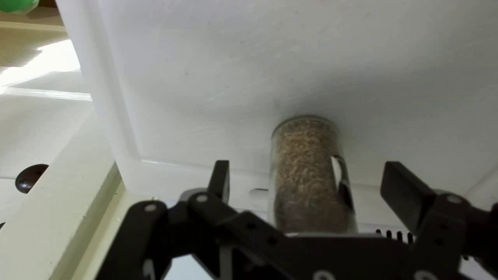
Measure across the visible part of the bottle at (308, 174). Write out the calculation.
Actual size ≈ 3.9 cm
Edge pixels: (270, 174), (347, 174)
Size in pixels = 347 - 270 = 77 px
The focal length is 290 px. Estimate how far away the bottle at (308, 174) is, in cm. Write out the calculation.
Depth = focal length * actual size / size in pixels = 290 * 3.9 / 77 = 14.7 cm
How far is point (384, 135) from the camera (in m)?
0.178
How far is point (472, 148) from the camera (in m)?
0.180
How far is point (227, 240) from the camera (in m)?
0.092
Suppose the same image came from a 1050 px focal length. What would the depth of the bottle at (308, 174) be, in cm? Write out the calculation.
Depth = focal length * actual size / size in pixels = 1050 * 3.9 / 77 = 53.2 cm
